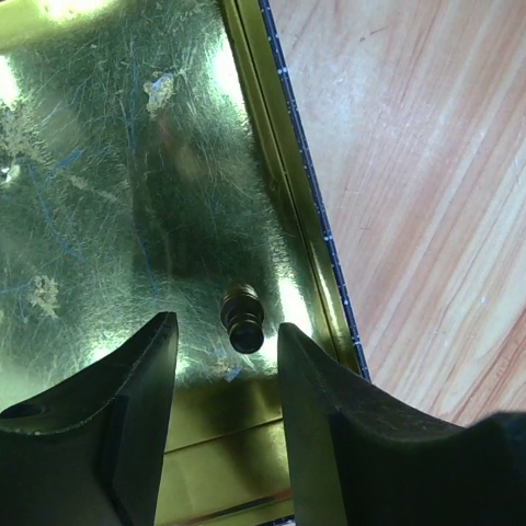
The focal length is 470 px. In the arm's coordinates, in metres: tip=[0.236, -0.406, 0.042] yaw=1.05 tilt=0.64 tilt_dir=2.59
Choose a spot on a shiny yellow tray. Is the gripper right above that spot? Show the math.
Shiny yellow tray: pixel (30, 175)
Where the gripper would land: (225, 316)
Offset right in the image ≈ -0.066 m
Offset up in the image ≈ 0.045 m
Image right, in the arm's axes = (cos(yaw), sin(yaw)) = (cos(1.05), sin(1.05)) = (0.498, 0.867)
Image up, in the arm's axes = (-sin(yaw), cos(yaw)) = (-0.867, 0.498)
Move = offset right × image right + offset up × image up = -0.066 × (0.498, 0.867) + 0.045 × (-0.867, 0.498) = (-0.072, -0.035) m
Goal = tip + move = (0.236, -0.406) + (-0.072, -0.035) = (0.164, -0.441) m
Length of the move = √((-0.072)² + (-0.035)²) = 0.080 m
Lined up (within 0.02 m)? 0.080 ≥ 0.02, so no
